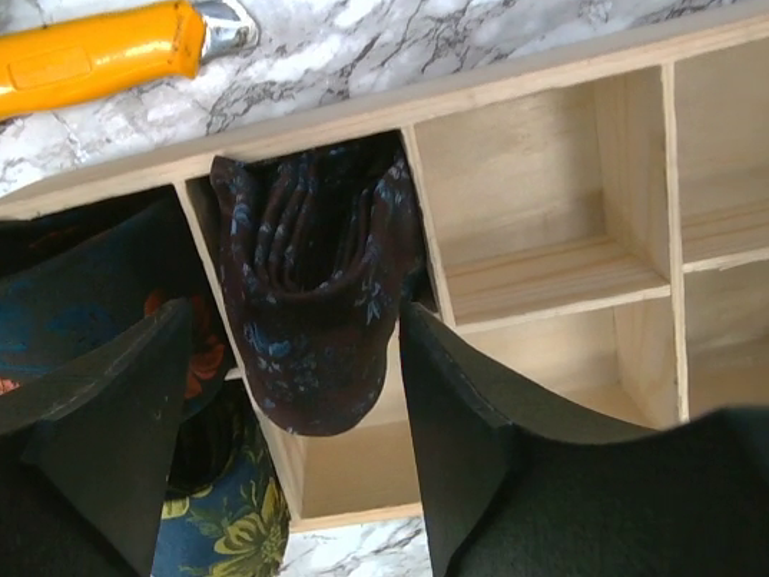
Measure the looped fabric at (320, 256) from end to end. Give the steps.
Physical span ≈ 8.6 cm
Edge pixels: (307, 152), (343, 430)
Span in the image = √((343 − 307)² + (430 − 152)²) = 280 px
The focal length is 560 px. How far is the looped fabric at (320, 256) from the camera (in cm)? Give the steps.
Depth = focal length × physical span / span in the image = 560 × 8.6 / 280 = 17.2 cm
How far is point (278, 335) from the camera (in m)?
0.15
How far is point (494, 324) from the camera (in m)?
0.19
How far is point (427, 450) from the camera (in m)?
0.11
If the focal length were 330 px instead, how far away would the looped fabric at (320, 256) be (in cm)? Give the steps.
Depth = focal length × physical span / span in the image = 330 × 8.6 / 280 = 10.1 cm
